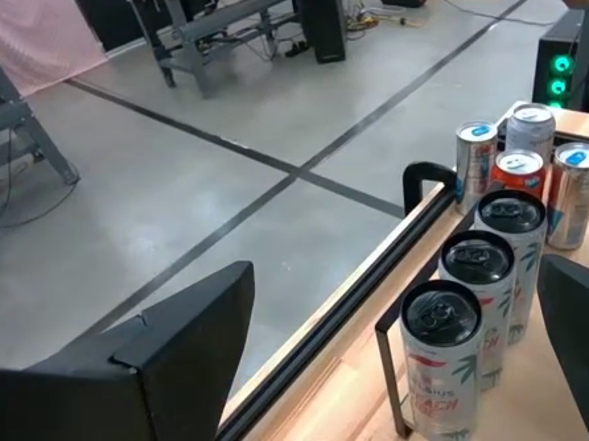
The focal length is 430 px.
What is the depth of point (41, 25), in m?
3.770
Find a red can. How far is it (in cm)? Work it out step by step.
Location: (519, 169)
Endpoints: (496, 165), (545, 177)
Apparent span = √((545 - 496)² + (177 - 165)²) = 50 px
True span ≈ 5.9 cm
Depth = focal length · true span / apparent span = 430 · 5.9 / 50 = 50.7 cm
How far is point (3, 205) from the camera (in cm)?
251.7
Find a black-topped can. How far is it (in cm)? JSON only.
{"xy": [510, 215], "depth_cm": 35.4}
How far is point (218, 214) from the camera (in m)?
2.168
